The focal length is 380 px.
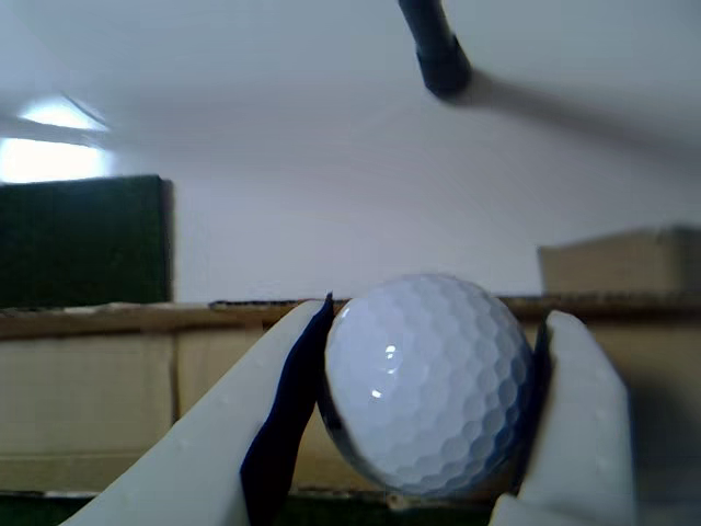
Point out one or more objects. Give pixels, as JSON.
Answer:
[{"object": "golf ball", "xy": [427, 384]}, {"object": "cardboard wall", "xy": [100, 384]}]

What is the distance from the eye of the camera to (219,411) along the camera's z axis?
7.0 centimetres
